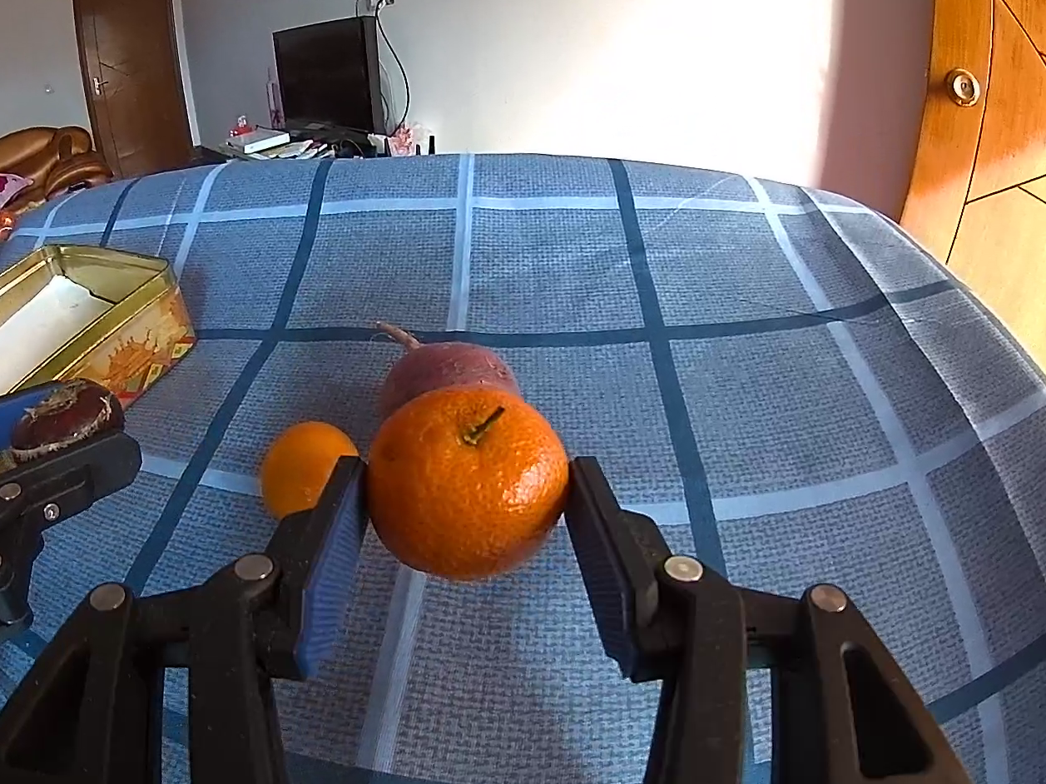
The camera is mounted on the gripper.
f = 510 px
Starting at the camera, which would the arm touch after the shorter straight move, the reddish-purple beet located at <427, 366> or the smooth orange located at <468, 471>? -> The smooth orange.
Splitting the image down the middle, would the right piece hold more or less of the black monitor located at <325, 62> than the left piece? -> Less.
